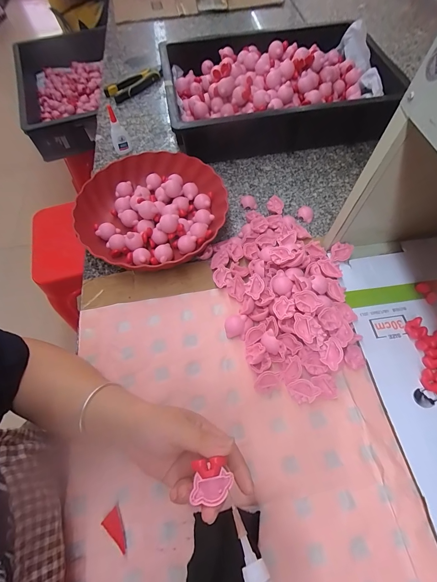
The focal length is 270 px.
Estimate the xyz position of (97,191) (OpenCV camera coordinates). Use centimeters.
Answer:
(-20.2, -16.7, 45.8)

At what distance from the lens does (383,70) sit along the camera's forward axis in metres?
0.513

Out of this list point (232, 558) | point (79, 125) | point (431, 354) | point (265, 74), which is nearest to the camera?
point (232, 558)

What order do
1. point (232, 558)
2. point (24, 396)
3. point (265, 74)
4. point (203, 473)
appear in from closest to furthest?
point (203, 473) < point (232, 558) < point (24, 396) < point (265, 74)

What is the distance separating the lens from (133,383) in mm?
352

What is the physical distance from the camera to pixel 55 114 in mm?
911

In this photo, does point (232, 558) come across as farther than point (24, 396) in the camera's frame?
No

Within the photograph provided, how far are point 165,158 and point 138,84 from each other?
306mm

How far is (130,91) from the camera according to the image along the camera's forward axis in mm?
637

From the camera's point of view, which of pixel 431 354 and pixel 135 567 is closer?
pixel 135 567

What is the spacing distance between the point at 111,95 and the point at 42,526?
77.2cm

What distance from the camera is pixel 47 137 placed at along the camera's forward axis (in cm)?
83.3

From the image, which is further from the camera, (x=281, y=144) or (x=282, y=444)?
(x=281, y=144)

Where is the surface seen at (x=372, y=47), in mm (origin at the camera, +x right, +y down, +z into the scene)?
(295, -467, 524)

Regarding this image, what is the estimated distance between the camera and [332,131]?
0.525 metres

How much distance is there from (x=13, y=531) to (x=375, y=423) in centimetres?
36.6

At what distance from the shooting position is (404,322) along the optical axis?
370 mm

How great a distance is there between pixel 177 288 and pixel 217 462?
0.246m

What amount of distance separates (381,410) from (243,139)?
47.9 cm

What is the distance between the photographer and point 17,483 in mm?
237

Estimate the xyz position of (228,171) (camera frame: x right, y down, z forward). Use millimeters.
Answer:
(19, -232, 532)

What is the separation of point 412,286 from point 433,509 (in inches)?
10.35

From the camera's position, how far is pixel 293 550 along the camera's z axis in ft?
0.905
